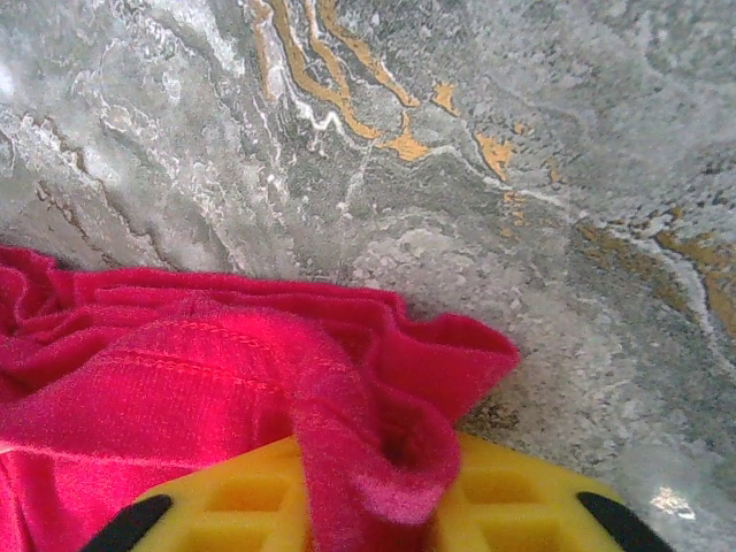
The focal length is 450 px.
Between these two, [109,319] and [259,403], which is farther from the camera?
[109,319]

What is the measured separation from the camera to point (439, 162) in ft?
0.26

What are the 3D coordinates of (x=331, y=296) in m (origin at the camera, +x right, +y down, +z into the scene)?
(-0.008, 0.004, 0.093)

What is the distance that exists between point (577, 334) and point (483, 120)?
0.127 ft

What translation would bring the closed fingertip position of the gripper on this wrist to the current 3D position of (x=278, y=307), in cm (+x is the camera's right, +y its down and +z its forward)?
(-2.1, -2.9, 0.4)

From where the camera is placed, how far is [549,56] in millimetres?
66

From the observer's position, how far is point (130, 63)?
106mm

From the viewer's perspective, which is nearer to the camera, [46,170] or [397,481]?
[397,481]

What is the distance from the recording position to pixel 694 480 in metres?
0.07

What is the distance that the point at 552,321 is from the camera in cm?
7.6

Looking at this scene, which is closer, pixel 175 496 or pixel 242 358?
pixel 175 496

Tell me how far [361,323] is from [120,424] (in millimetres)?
55

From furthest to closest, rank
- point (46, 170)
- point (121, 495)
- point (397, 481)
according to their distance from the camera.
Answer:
point (46, 170)
point (121, 495)
point (397, 481)

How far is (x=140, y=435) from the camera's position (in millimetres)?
92

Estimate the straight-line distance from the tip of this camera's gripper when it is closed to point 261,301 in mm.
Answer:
39

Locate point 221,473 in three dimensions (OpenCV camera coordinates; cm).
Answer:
(-2.4, 3.1, 7.1)

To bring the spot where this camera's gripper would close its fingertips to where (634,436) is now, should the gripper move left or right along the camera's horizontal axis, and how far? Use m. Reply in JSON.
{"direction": "right", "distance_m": 0.043}

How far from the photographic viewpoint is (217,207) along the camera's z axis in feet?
0.34

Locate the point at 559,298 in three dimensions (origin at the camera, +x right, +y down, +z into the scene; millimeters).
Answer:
(32, 4, 74)

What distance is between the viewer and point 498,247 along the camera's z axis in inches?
3.03

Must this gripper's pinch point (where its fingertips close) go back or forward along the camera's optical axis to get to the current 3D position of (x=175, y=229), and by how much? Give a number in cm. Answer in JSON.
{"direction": "forward", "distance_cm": 2.0}

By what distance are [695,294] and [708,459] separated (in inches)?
1.07

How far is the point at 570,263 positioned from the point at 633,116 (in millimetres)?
23

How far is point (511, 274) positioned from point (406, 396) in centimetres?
2.8

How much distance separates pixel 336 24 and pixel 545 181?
4.6 centimetres

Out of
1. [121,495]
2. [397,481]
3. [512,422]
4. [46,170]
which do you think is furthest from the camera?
[46,170]

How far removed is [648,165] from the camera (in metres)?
0.06
